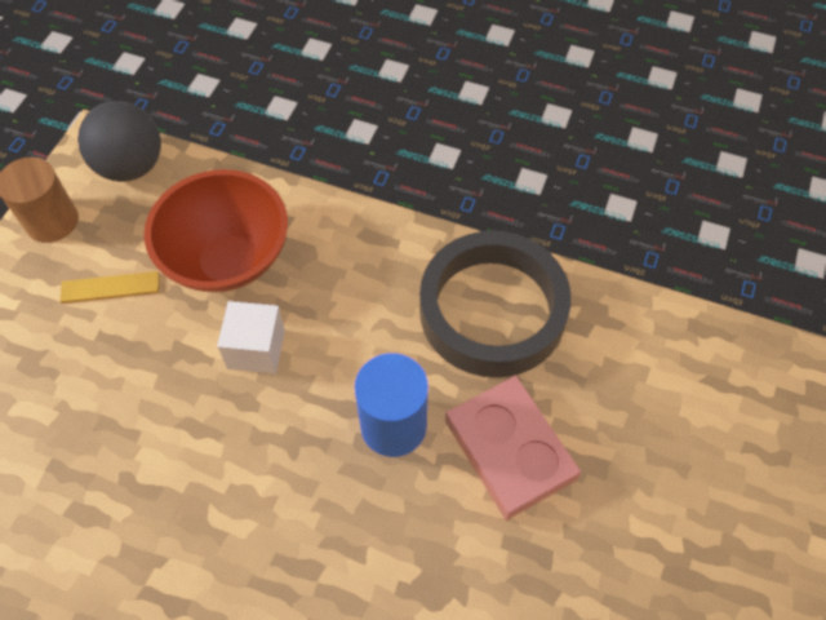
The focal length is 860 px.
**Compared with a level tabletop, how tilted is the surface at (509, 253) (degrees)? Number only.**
89

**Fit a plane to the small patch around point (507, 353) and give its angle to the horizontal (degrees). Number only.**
1

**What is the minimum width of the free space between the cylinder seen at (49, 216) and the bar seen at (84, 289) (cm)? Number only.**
3.7

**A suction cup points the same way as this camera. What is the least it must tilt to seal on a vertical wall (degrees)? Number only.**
61

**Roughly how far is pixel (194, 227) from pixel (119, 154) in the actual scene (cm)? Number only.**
7.1

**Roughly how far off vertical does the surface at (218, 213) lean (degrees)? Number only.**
38

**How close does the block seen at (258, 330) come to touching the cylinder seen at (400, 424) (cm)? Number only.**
6.4

